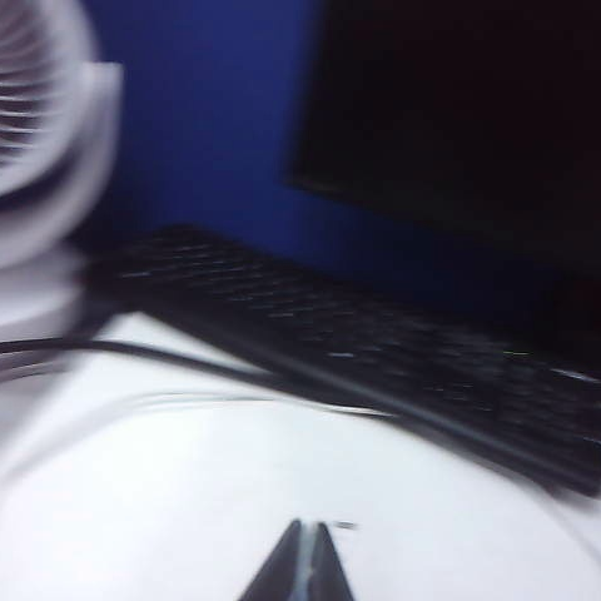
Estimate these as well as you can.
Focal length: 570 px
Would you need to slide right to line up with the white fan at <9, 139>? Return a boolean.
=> false
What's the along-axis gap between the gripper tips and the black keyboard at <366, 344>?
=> about 32.7 centimeters
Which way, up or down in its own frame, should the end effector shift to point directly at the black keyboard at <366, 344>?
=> down
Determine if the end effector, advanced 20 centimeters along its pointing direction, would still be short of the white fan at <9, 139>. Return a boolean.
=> true
